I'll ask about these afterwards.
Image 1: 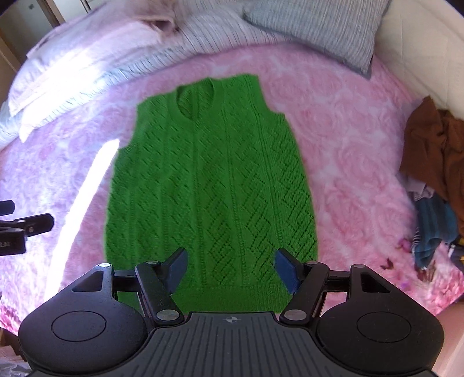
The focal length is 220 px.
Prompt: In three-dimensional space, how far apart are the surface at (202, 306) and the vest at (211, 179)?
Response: approx. 22.9 cm

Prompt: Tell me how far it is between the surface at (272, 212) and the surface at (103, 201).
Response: approx. 37.6 cm

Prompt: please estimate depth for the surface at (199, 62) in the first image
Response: approx. 55.6 cm

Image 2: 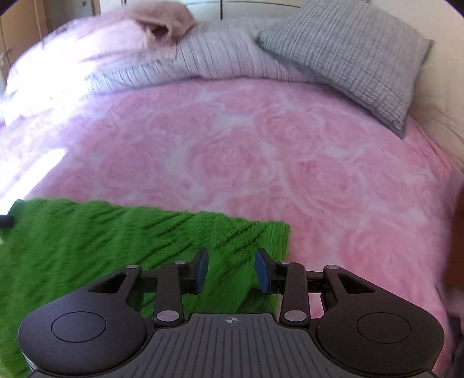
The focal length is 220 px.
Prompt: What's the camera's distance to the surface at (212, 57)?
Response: approx. 42.2 cm

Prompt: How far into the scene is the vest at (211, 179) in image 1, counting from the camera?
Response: approx. 40.2 cm

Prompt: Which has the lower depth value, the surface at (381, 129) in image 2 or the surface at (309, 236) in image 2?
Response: the surface at (309, 236) in image 2

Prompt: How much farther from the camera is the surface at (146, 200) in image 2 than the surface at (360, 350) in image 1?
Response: 19.5 cm

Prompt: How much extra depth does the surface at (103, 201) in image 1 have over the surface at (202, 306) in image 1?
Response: approx. 10.4 cm

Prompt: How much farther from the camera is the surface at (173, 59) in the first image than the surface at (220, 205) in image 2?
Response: 30.7 cm

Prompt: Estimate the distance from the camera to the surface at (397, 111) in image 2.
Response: approx. 29.3 cm

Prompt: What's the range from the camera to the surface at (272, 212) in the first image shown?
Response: approx. 36.4 cm

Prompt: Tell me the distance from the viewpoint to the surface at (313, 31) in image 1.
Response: approx. 39.5 cm

